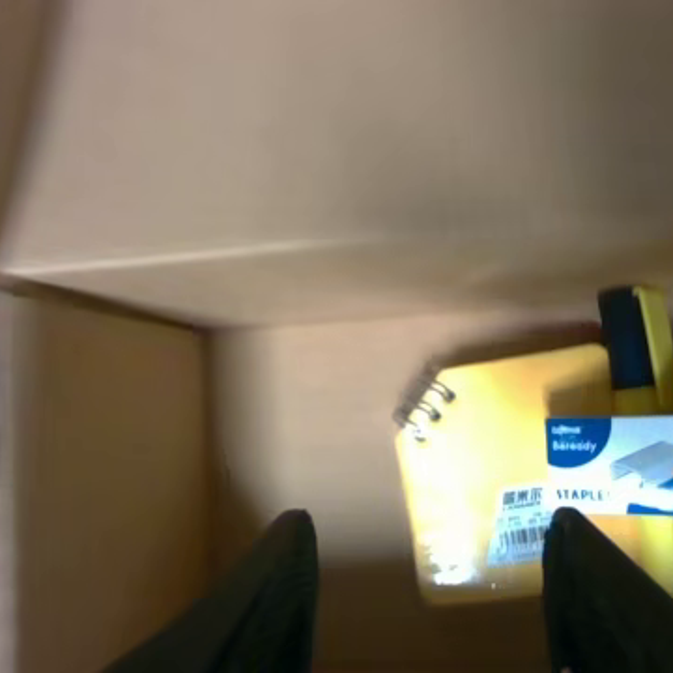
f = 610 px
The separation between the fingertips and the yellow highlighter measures 13 cm.
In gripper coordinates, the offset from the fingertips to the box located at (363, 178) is 1 cm to the left, 5 cm up and 7 cm forward.
